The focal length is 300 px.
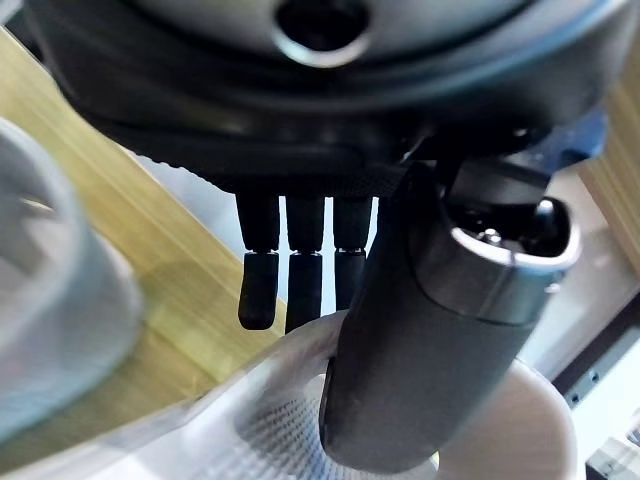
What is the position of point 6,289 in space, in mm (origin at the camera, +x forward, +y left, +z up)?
(124, 136, -16)

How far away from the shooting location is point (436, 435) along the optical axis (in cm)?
7.6

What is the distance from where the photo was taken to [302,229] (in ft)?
0.506

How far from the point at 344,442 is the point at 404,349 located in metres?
0.043

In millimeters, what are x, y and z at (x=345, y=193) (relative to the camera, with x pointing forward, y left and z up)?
(125, -5, 24)

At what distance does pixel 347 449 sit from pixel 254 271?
0.093 metres

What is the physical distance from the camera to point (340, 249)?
0.154m

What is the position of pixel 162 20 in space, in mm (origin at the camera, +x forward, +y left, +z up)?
(41, 24, 32)

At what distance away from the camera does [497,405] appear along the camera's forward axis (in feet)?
0.342

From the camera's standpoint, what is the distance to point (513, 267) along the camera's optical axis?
0.161 ft

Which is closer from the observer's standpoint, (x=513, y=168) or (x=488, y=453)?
(x=513, y=168)

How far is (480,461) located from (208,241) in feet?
0.642

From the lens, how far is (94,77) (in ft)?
0.159

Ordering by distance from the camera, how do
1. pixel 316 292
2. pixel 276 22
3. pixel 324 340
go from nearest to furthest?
pixel 276 22 → pixel 324 340 → pixel 316 292

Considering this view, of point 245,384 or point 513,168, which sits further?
point 245,384

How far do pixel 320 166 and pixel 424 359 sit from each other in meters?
0.045

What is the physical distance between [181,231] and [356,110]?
0.625 feet

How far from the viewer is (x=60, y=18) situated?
0.041 meters

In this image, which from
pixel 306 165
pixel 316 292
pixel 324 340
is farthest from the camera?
pixel 316 292

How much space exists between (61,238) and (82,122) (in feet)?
0.284

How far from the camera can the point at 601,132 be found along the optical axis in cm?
5.3

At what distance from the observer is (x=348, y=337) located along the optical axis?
0.074 m

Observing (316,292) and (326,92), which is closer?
(326,92)
